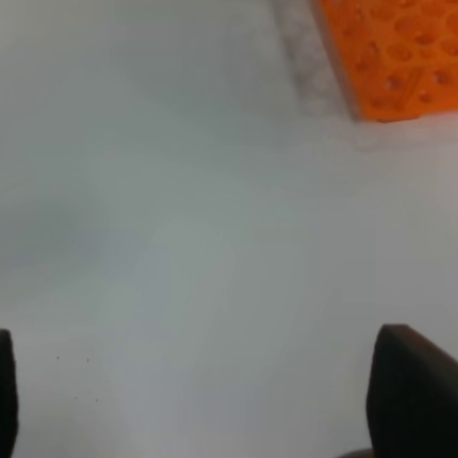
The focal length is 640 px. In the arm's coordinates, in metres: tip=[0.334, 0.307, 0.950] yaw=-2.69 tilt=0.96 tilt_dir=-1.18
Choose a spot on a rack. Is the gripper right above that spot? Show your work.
Rack: at (422, 36)
Going straight down, the gripper lands: below the image
Error right in the image ≈ 0.166 m
Error up in the image ≈ 0.271 m
Image right, in the arm's axes = (cos(yaw), sin(yaw)) = (cos(-2.69), sin(-2.69)) = (-0.900, -0.436)
Image up, in the arm's axes = (-sin(yaw), cos(yaw)) = (0.436, -0.900)
Move = error right × image right + error up × image up = 0.166 × (-0.900, -0.436) + 0.271 × (0.436, -0.900) = (-0.031, -0.316) m
Goal = tip + move = (0.334, 0.307) + (-0.031, -0.316) = (0.303, -0.009) m
Distance to move = √((-0.031)² + (-0.316)²) = 0.318 m
Lined up (within 0.02 m)? 0.318 ≥ 0.02, so no
